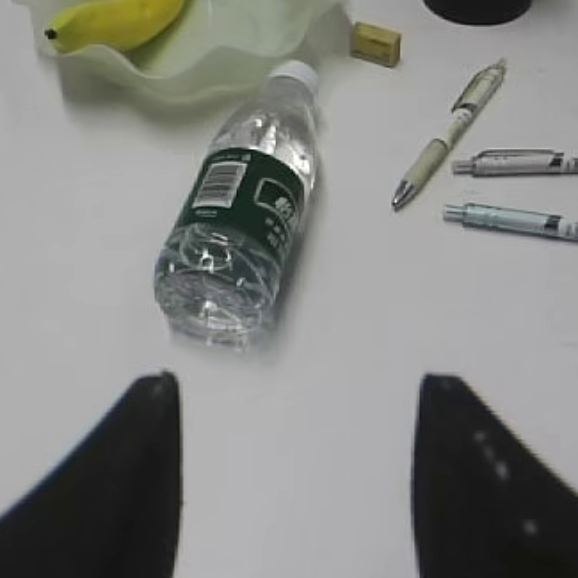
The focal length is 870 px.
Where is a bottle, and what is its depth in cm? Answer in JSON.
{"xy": [239, 208], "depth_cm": 41.7}
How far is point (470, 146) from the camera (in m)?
0.516
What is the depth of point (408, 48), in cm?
58.5
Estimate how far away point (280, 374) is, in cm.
41.6
